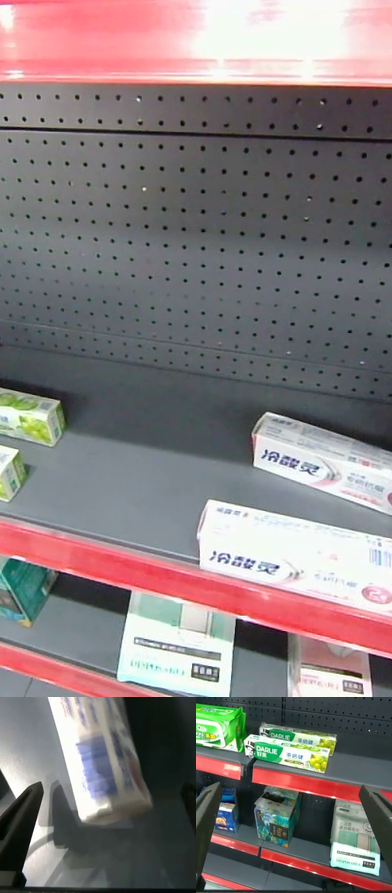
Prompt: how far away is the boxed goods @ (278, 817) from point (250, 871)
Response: Approximately 50.3 cm.

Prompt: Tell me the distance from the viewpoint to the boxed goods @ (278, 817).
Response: Approximately 59.5 cm.

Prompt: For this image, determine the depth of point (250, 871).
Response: Approximately 92.5 cm.

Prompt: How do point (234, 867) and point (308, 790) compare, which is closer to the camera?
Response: Point (308, 790).

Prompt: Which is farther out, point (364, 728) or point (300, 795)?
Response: Point (300, 795).

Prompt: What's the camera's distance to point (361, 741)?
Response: Approximately 58.5 cm.

